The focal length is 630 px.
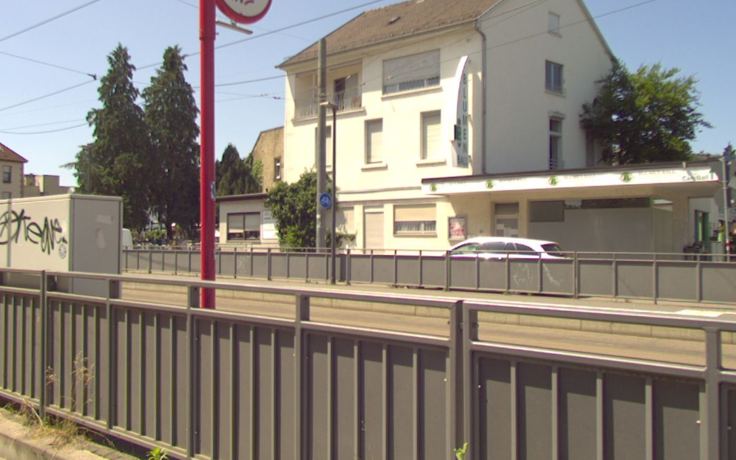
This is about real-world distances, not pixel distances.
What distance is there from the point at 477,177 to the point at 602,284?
37.6 feet

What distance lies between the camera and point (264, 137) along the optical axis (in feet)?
208

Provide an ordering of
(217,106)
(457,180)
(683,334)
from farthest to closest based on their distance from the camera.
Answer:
(457,180), (683,334), (217,106)

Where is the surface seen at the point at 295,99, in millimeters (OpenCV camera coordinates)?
(-3730, -6515, 32288)

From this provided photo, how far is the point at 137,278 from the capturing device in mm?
3150

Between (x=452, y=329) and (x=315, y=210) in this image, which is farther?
(x=315, y=210)

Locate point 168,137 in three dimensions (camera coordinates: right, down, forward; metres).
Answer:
(-15.71, -7.08, 48.51)

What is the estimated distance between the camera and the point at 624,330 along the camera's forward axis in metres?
10.0

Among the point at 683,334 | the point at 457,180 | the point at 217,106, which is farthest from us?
the point at 457,180

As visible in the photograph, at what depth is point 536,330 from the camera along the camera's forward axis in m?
10.5

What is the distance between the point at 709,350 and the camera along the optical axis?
8952mm

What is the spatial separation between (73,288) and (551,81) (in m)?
33.0

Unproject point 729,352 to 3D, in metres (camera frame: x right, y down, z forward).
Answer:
(4.62, 1.52, 8.66)

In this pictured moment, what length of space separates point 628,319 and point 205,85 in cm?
848

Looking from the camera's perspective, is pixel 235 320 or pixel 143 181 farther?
pixel 143 181

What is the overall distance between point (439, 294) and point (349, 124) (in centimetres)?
1714

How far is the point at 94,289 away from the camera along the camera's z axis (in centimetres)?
380

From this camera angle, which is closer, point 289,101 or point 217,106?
point 217,106

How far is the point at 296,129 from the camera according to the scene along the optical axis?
1261 inches

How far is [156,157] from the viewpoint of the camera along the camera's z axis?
159ft

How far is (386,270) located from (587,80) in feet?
68.8

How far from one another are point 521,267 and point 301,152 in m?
19.8

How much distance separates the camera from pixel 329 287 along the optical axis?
16.0 metres
